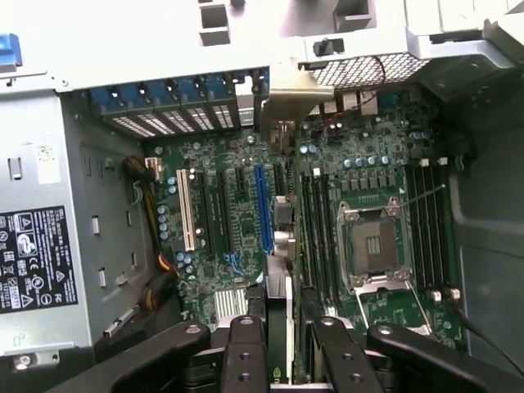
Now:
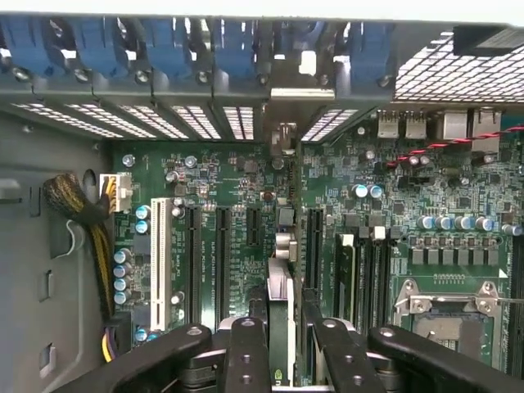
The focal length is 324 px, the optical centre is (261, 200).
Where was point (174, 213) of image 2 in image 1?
[191, 177]
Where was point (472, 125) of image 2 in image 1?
[360, 100]
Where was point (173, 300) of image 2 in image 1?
[197, 231]
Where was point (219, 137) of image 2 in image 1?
[212, 128]
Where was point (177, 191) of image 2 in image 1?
[190, 165]
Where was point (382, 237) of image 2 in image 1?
[318, 174]
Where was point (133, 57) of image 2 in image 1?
[170, 89]
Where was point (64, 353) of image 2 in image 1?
[139, 261]
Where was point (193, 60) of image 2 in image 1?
[197, 87]
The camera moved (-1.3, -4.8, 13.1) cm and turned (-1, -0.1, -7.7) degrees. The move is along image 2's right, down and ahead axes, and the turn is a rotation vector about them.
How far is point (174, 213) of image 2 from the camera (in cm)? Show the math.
Same point in image 1: (191, 177)
Lens distortion: small
With the camera's turn undone = (191, 177) rotated by (1, 0.1, 7.7) degrees = (196, 162)
Shift in y = 162 - 213 = -51 px
Pixels from centre = 162 - 200 = -38 px
Depth = (focal length * move down - pixels from centre * move ahead) / shift = (324 * (-4.8) - (-38) * 13.1) / (-51) = (-1555.2 - (-497.8)) / (-51) = -1057.4 / (-51) = 20.7 cm
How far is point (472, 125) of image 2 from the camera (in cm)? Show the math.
Same point in image 1: (360, 100)
Lens distortion: small
With the camera's turn undone = (360, 100) rotated by (1, 0.1, 7.7) degrees = (374, 108)
Shift in x = 374 - 472 = -98 px
Pixels from centre = 374 - 261 = 113 px
Depth = (focal length * move right - pixels from centre * move ahead) / shift = (324 * (-1.3) - 113 * 13.1) / (-98) = (-421.2 - 1480.3) / (-98) = -1901.5 / (-98) = 19.4 cm
